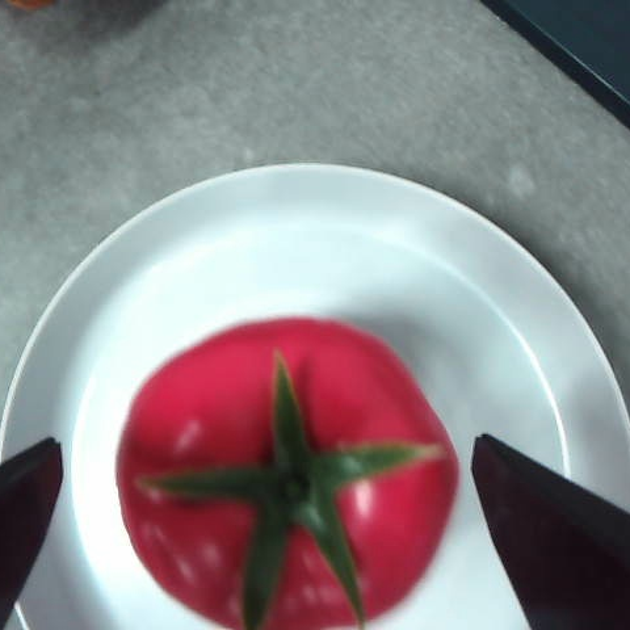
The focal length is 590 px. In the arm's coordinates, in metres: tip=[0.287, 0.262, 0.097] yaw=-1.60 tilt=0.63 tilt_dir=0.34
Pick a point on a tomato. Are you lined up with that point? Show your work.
Tomato: at (288, 466)
Spot straight below the gripper: (274, 455)
Error right in the picture ~ 0.003 m
Error up in the picture ~ -0.002 m
Picture right, in the arm's axes = (cos(yaw), sin(yaw)) = (cos(-1.60), sin(-1.60)) = (-0.029, -1.000)
Picture up, in the arm's axes = (-sin(yaw), cos(yaw)) = (1.000, -0.029)
Move = error right * picture right + error up * picture up = 0.003 * (-0.029, -1.000) + (-0.002) * (1.000, -0.029) = (-0.002, -0.003) m
New position = tip + move = (0.287, 0.262) + (-0.002, -0.003) = (0.285, 0.259) m
Distance to move = sqrt((-0.002)**2 + (-0.003)**2) = 0.004 m
Lined up (within 0.02 m)? 0.004 < 0.02, so yes
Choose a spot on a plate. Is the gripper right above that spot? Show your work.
Plate: at (364, 248)
Spot straight below the gripper: (274, 455)
Error right in the picture ~ 0.015 m
Error up in the picture ~ 0.063 m
Picture right, in the arm's axes = (cos(yaw), sin(yaw)) = (cos(-1.60), sin(-1.60)) = (-0.029, -1.000)
Picture up, in the arm's axes = (-sin(yaw), cos(yaw)) = (1.000, -0.029)
Move = error right * picture right + error up * picture up = 0.015 * (-0.029, -1.000) + 0.063 * (1.000, -0.029) = (0.063, -0.017) m
New position = tip + move = (0.287, 0.262) + (0.063, -0.017) = (0.350, 0.245) m
Distance to move = sqrt(0.063**2 + (-0.017)**2) = 0.065 m
Lined up (within 0.02 m)? 0.065 >= 0.02, so no
